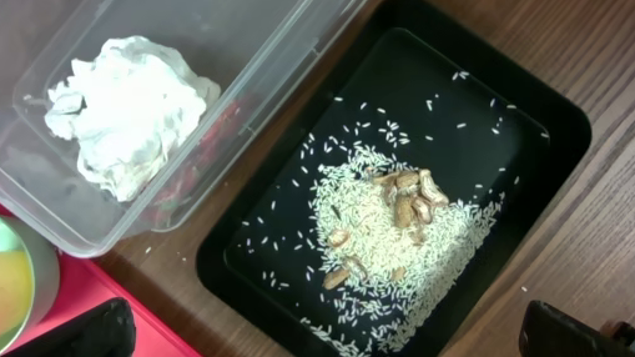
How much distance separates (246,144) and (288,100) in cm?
5.1

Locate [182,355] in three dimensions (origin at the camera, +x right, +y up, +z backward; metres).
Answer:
(-0.111, -0.146, -0.337)

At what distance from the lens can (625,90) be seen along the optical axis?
0.322m

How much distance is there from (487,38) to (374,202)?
0.546 feet

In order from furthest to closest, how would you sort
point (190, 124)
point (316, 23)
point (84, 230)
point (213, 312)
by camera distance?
point (213, 312) → point (190, 124) → point (316, 23) → point (84, 230)

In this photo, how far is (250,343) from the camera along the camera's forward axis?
33.8cm

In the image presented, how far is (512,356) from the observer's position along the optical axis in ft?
1.060

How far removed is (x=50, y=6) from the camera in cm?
33.0

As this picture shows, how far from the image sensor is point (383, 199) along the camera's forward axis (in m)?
0.325

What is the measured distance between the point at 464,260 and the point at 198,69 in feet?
0.887

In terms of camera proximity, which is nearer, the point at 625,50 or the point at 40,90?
the point at 625,50

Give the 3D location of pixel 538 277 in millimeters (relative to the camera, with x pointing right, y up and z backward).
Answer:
(179, -80, -323)

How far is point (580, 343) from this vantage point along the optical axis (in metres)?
0.073

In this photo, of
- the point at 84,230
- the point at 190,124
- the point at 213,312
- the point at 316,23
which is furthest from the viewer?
the point at 213,312

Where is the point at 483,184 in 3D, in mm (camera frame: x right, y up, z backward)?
(134, -5, -325)

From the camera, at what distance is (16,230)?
1.002 ft

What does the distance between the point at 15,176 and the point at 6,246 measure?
4.28 inches

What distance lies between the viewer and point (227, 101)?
244mm

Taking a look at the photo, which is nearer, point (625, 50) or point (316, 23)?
point (316, 23)

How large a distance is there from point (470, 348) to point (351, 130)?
20.2 cm

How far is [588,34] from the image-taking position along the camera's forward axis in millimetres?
326

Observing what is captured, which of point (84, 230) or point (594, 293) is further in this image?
point (594, 293)

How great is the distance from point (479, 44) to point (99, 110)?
0.293 meters
